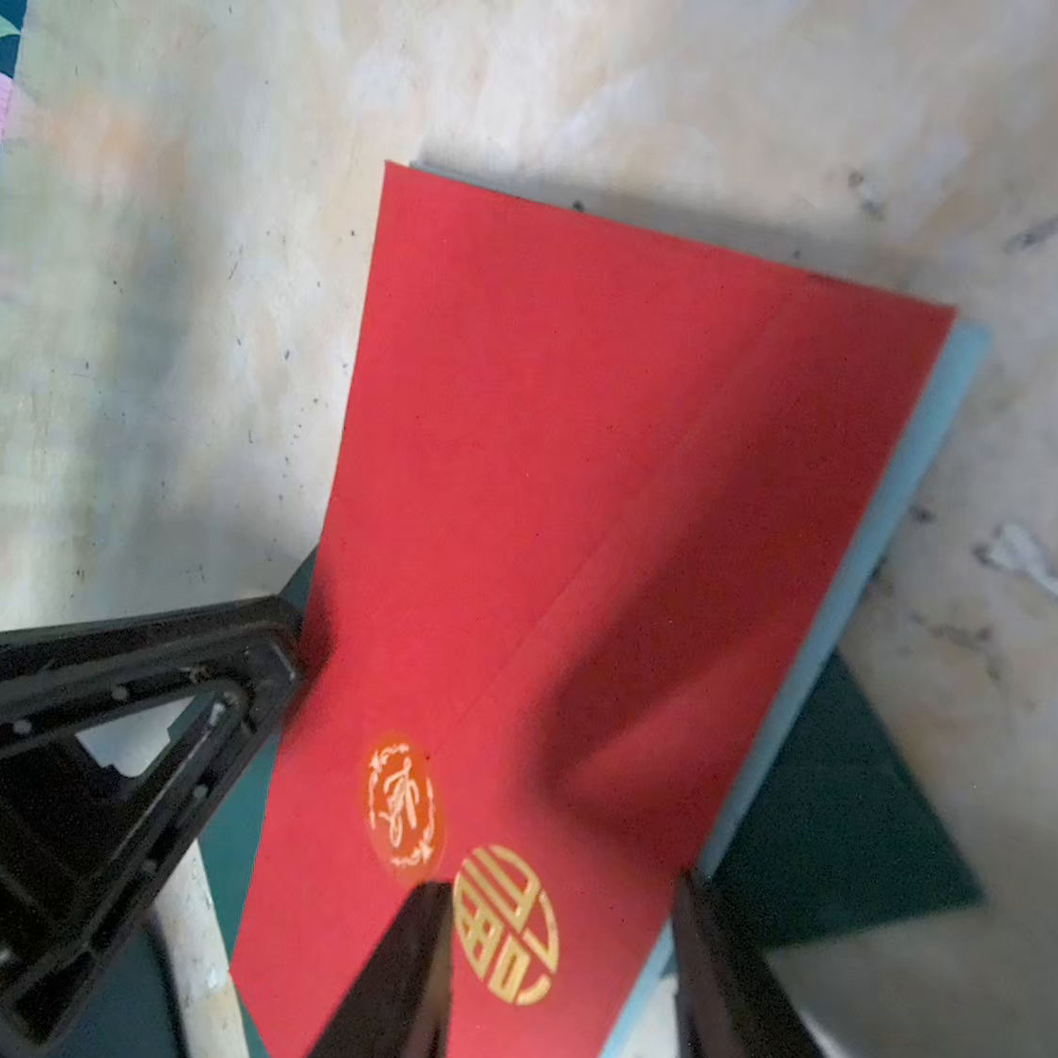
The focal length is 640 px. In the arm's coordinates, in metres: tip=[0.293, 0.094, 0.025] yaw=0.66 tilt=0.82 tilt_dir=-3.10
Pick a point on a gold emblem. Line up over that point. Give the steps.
Gold emblem: at (507, 928)
Spot straight below the gripper: (582, 892)
Offset right in the image ≈ -0.016 m
Offset up in the image ≈ -0.011 m
Image right, in the arm's axes = (cos(yaw), sin(yaw)) = (cos(0.66), sin(0.66)) = (0.790, 0.613)
Image up, in the arm's axes = (-sin(yaw), cos(yaw)) = (-0.613, 0.790)
Move = offset right × image right + offset up × image up = -0.016 × (0.790, 0.613) + (-0.011) × (-0.613, 0.790) = (-0.006, -0.018) m
Goal = tip + move = (0.293, 0.094) + (-0.006, -0.018) = (0.287, 0.076) m
Length of the move = √((-0.006)² + (-0.018)²) = 0.019 m
Lined up before moving (within 0.02 m)? 0.019 < 0.02, so yes
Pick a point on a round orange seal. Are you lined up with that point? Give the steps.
Round orange seal: at (401, 805)
Spot straight below the gripper: (582, 892)
Offset right in the image ≈ -0.048 m
Offset up in the image ≈ 0.000 m
Image right, in the arm's axes = (cos(yaw), sin(yaw)) = (cos(0.66), sin(0.66)) = (0.790, 0.613)
Image up, in the arm's axes = (-sin(yaw), cos(yaw)) = (-0.613, 0.790)
Move = offset right × image right + offset up × image up = -0.048 × (0.790, 0.613) + 0.000 × (-0.613, 0.790) = (-0.038, -0.029) m
Goal = tip + move = (0.293, 0.094) + (-0.038, -0.029) = (0.255, 0.065) m
Length of the move = √((-0.038)² + (-0.029)²) = 0.048 m
Lined up (within 0.02 m)? 0.048 ≥ 0.02, so no
